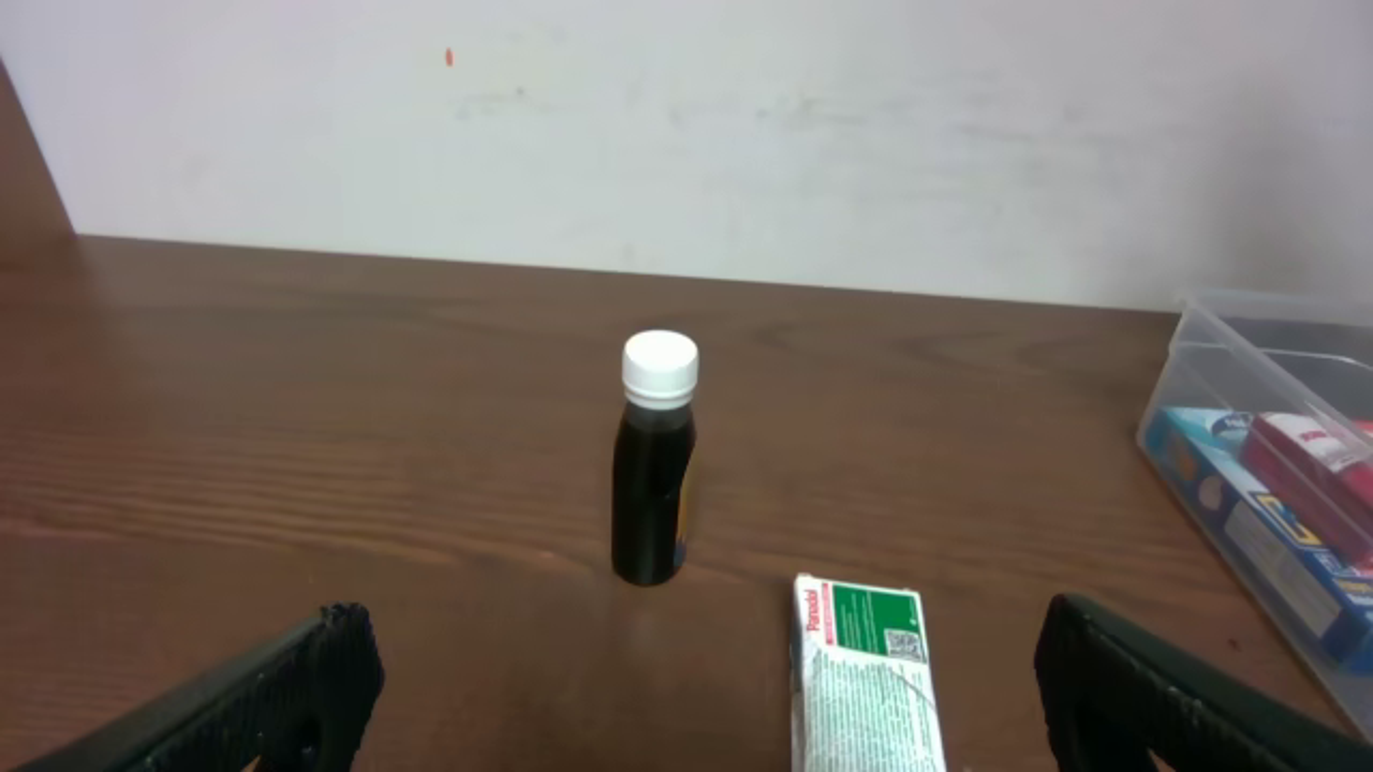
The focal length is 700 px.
If the robot kept only the left half of the image, would the container at (1256, 442) still be visible? No.
In the picture, is moving to the container at (1256, 442) from the centre a move away from or towards the left edge? Away from.
